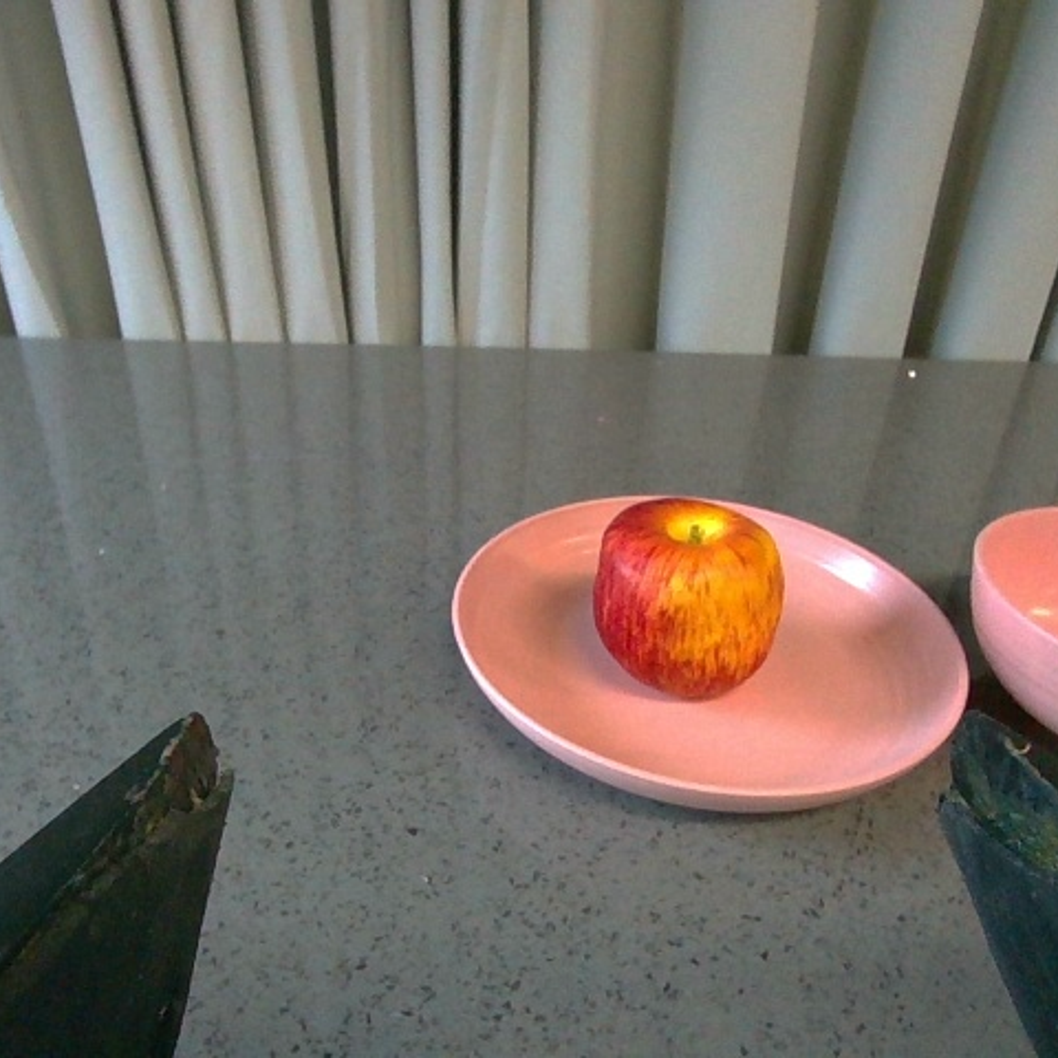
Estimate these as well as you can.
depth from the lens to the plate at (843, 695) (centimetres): 33
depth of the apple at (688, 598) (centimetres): 30
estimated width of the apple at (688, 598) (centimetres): 7
